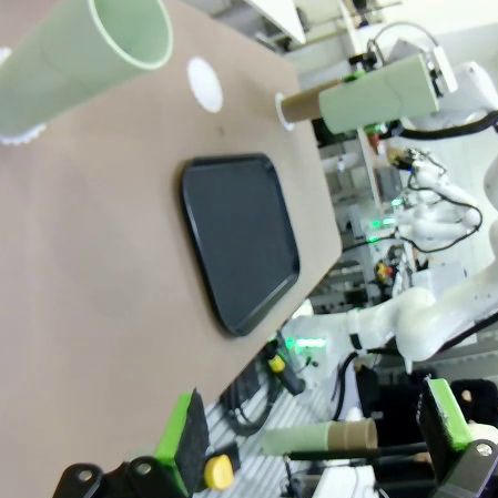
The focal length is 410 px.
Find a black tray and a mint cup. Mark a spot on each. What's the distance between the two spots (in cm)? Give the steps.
Black tray: pixel (233, 199), depth ~ 63.9 cm
Mint cup: pixel (43, 84), depth ~ 23.1 cm
Offset in the image plane ~ 9.4 cm
Depth offset = 63.9 - 23.1 = 40.8 cm
Distance = sqrt(offset in the image plane**2 + depth offset**2) = sqrt(9.4**2 + 40.8**2) = 41.9 cm
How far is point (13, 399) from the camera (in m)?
0.25
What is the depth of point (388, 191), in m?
2.38
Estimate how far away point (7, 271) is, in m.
0.27
